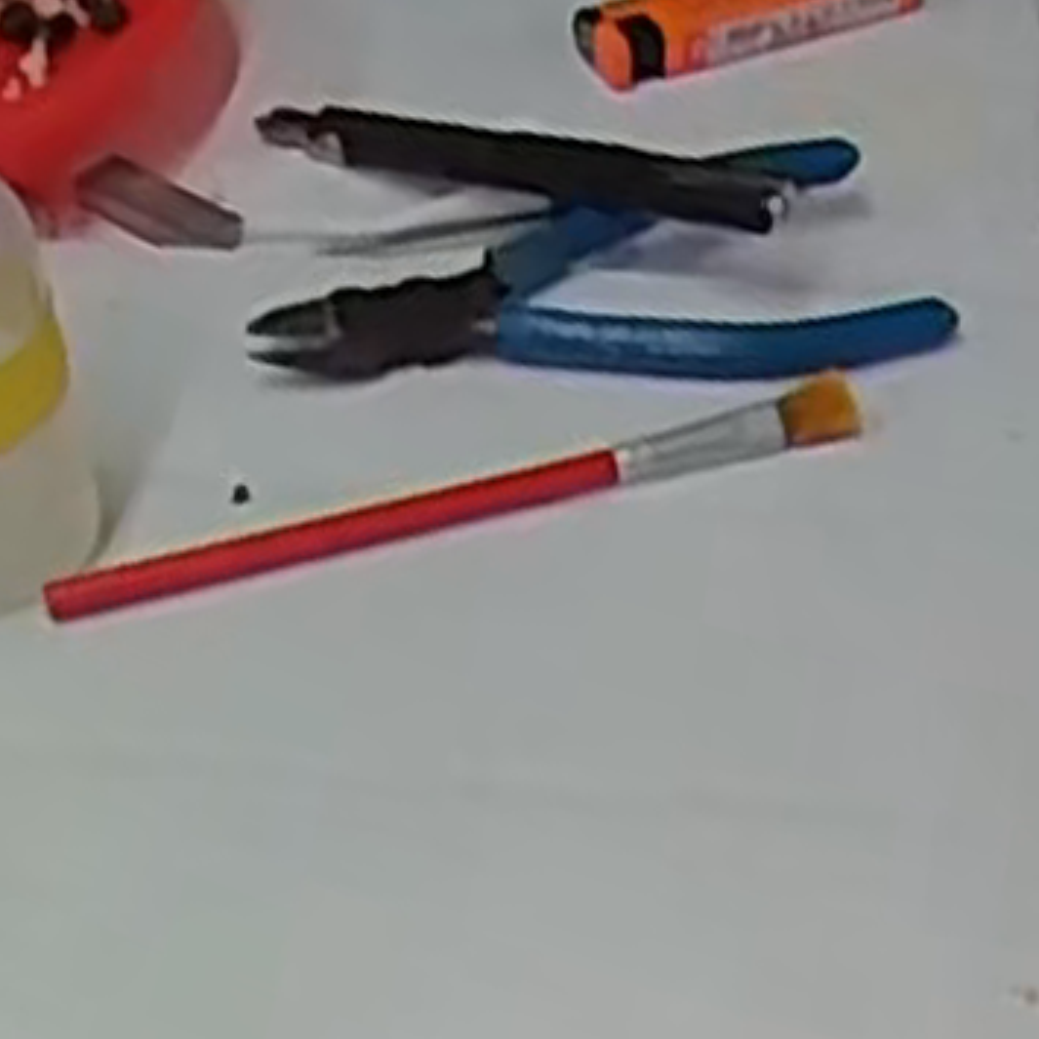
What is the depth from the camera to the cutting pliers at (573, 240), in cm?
44.7
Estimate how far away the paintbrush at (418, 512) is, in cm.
39.1
